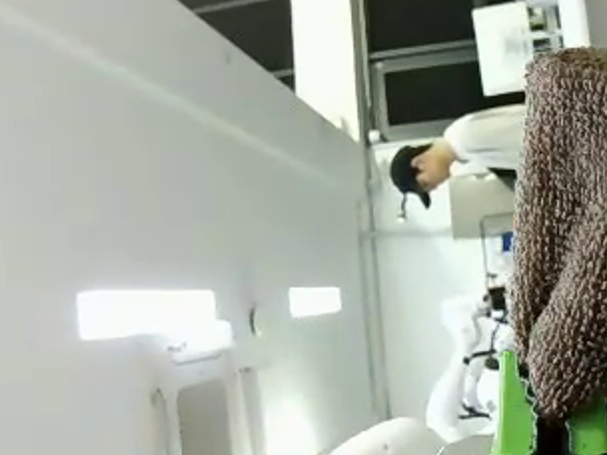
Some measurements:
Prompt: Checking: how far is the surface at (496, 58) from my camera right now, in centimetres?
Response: In this image, the depth of the surface at (496, 58) is roughly 517.3 centimetres.

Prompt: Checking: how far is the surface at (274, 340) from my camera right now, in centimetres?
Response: In this image, the depth of the surface at (274, 340) is roughly 407.7 centimetres.

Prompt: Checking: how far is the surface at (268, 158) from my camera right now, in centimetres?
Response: In this image, the depth of the surface at (268, 158) is roughly 431.5 centimetres.

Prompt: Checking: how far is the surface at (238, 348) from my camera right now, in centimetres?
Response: In this image, the depth of the surface at (238, 348) is roughly 363.3 centimetres.

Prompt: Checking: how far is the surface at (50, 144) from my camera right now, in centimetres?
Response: In this image, the depth of the surface at (50, 144) is roughly 245.6 centimetres.

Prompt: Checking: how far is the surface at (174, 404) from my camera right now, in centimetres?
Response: In this image, the depth of the surface at (174, 404) is roughly 303.2 centimetres.

